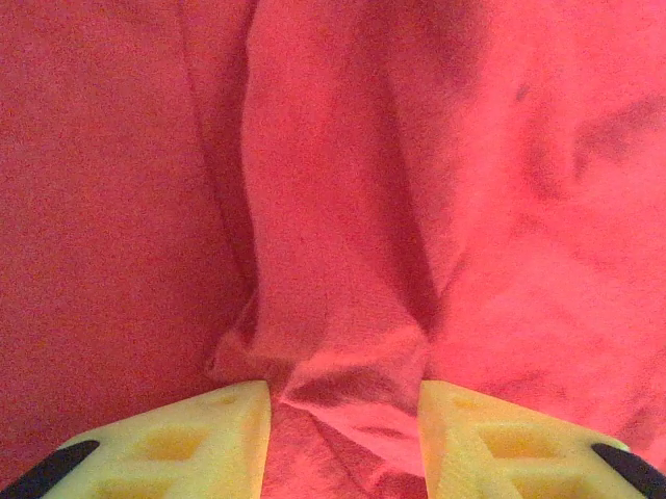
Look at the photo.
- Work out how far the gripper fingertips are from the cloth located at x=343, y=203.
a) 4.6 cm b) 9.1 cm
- a
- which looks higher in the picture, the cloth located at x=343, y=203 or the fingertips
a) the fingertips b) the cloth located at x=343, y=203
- b
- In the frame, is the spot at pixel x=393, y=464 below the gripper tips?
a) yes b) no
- a
